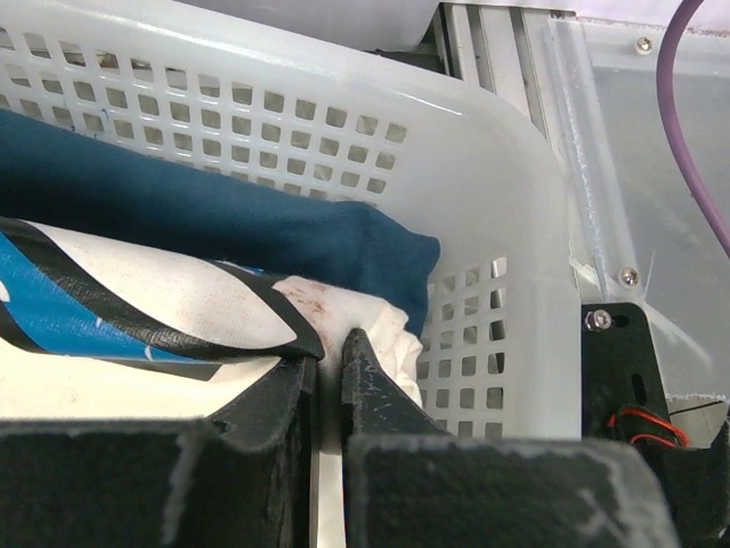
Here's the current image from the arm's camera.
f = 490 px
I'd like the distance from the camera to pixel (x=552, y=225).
Maybe 6.1in.
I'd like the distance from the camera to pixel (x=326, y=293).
Maybe 5.5in.
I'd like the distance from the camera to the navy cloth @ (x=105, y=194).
Maybe 7.0in.
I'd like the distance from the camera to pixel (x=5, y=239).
Maybe 4.8in.
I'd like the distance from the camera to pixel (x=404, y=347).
Maybe 6.2in.
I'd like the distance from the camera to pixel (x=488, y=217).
Maybe 6.8in.
